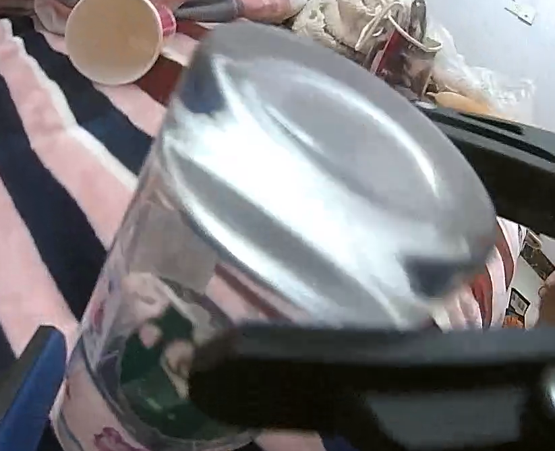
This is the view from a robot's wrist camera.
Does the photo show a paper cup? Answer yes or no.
Yes.

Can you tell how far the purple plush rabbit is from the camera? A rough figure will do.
I can't find the purple plush rabbit in this picture.

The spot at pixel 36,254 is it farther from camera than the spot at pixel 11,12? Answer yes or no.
No.

